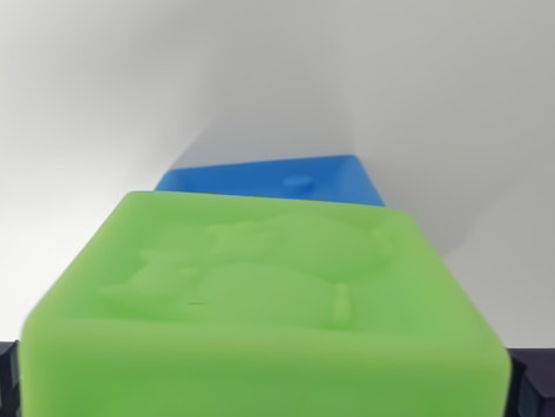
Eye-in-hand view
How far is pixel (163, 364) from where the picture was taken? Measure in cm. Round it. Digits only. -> 7
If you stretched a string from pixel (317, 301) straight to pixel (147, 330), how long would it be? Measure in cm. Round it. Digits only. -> 2
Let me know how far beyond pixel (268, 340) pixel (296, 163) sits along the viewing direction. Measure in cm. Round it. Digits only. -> 9
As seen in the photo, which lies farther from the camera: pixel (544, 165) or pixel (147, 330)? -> pixel (544, 165)
